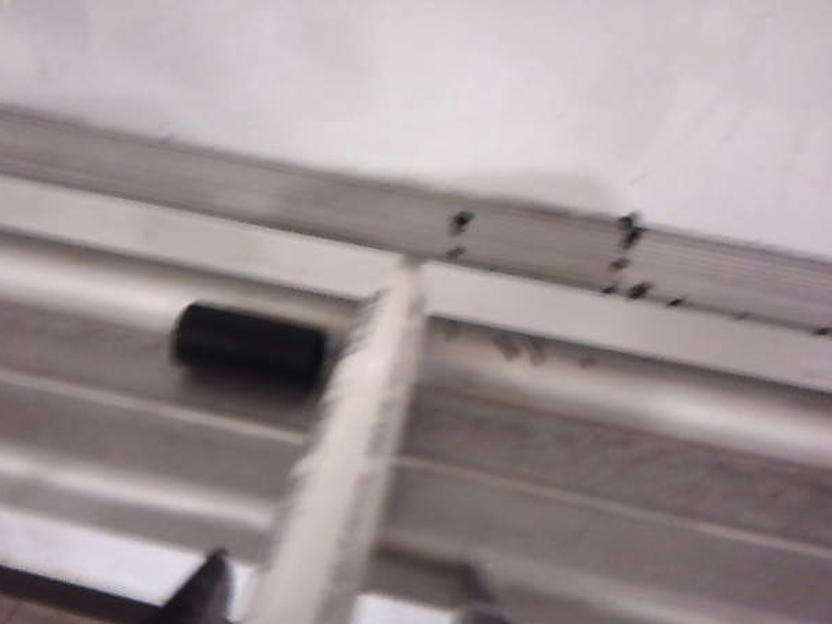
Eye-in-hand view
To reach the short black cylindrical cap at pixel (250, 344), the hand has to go left.
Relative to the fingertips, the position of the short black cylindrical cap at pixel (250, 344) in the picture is higher.
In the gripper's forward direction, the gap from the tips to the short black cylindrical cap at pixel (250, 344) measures 5 centimetres.
